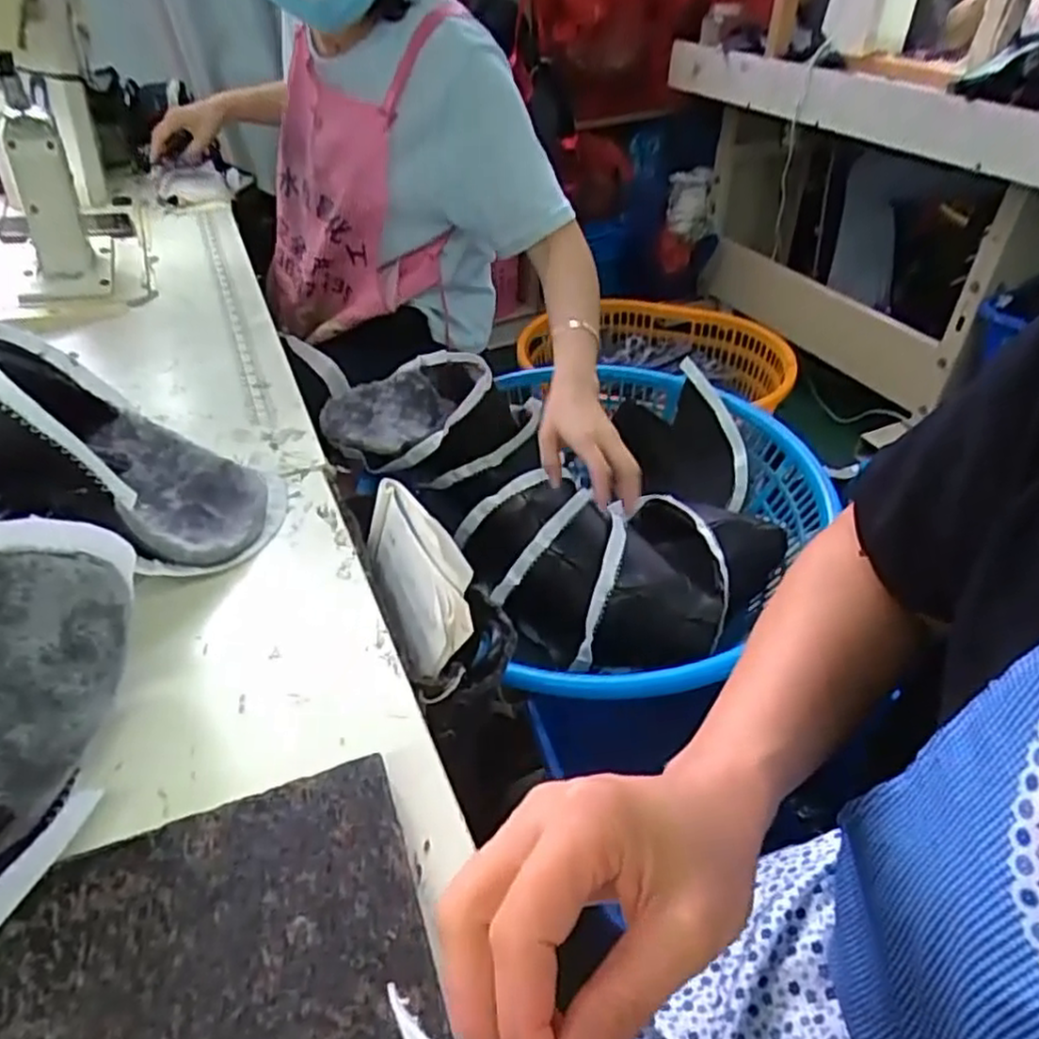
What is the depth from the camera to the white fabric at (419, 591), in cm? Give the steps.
Edge pixels: (384, 478), (450, 659)
Real span across the line of sight ≈ 13.8 cm
Apparent span = sqrt((450 - 384)^2 + (659 - 478)^2) = 193 px
Focal length ≈ 720 px
Distance from the camera = focal length * real span / apparent span = 720 * 13.8 / 193 = 51.5 cm
